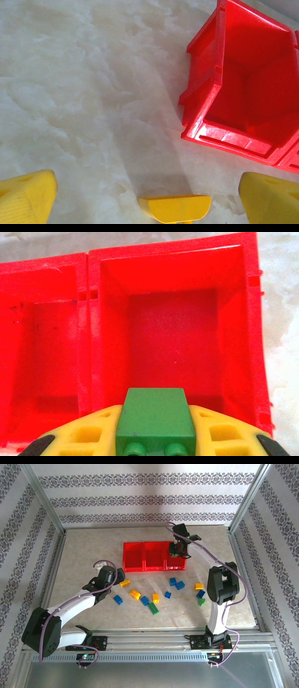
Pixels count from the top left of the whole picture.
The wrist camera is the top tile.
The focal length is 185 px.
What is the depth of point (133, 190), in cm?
18.5
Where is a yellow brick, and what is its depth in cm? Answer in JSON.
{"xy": [174, 207], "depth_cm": 16.0}
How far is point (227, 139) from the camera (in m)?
0.20
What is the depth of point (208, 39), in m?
0.23
